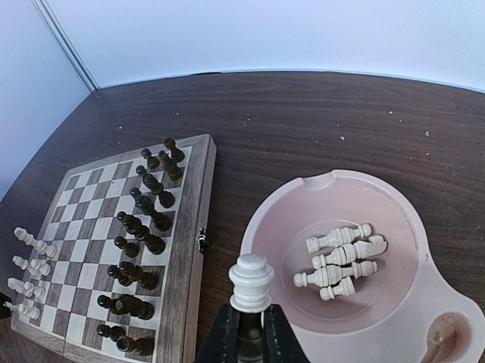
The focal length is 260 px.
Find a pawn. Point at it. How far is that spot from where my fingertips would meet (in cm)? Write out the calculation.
Where the fingertips would meet: pixel (250, 316), depth ≈ 9.2 cm
Pawn: pixel (177, 155), depth ≈ 30.1 cm
Forward = object depth - fingertip depth = 30.1 - 9.2 = 20.9 cm
Right of the fingertips ≈ -8.4 cm
Down from the fingertips ≈ -8.3 cm
Total distance = √(forward² + right² + down²) = √(20.9² + (-8.4)² + (-8.3)²) = 24.0 cm
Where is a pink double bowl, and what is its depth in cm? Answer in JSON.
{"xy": [405, 315], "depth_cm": 12.1}
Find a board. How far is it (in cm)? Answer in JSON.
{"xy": [81, 224], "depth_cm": 28.6}
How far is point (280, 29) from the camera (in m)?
0.398
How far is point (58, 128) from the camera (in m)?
0.617
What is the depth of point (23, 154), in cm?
55.9
